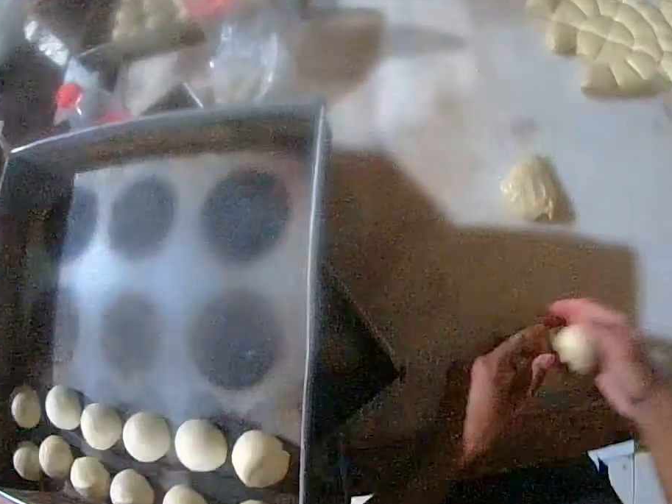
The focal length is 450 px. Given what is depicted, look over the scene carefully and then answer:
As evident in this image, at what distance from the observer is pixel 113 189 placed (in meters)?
0.46

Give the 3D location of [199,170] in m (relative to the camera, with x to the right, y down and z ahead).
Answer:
(-0.139, -0.084, 0.440)

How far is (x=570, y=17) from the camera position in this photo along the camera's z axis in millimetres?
556

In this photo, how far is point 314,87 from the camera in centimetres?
61.5

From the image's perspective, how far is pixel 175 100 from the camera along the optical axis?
646mm

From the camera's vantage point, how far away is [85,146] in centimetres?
47.4

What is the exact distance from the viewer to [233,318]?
0.40 metres

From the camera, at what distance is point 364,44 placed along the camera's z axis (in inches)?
24.34

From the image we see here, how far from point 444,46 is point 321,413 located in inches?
20.30

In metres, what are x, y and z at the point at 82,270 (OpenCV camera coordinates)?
(-0.284, 0.013, 0.447)

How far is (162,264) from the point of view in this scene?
42.9 cm

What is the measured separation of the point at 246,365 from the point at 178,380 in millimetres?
74

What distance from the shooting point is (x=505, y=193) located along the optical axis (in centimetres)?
52.1

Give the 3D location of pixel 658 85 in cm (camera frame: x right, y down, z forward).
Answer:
(46.1, -26.7, 51.3)

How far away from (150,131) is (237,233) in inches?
6.70
